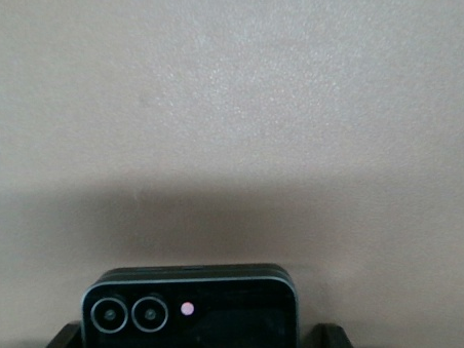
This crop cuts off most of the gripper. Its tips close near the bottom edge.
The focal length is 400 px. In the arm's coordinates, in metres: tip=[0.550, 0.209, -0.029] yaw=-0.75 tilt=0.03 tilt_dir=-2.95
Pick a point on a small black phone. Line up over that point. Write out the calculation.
Small black phone: pixel (191, 346)
Going straight down, the gripper lands at: (205, 334)
Gap right in the image ≈ -0.002 m
Gap up in the image ≈ 0.013 m (as if seen from straight overhead; perspective puts the point's pixel below the landing spot)
Image right, in the arm's axes = (cos(yaw), sin(yaw)) = (cos(-0.75), sin(-0.75)) = (0.732, -0.682)
Image up, in the arm's axes = (-sin(yaw), cos(yaw)) = (0.682, 0.732)
Move = gap right × image right + gap up × image up = -0.002 × (0.732, -0.682) + 0.013 × (0.682, 0.732) = (0.007, 0.011) m
Target = tip + move = (0.550, 0.209) + (0.007, 0.011) = (0.557, 0.220) m
Length of the move = √(0.007² + 0.011²) = 0.013 m
Already lined up (within 0.02 m)? 0.013 < 0.02, so yes
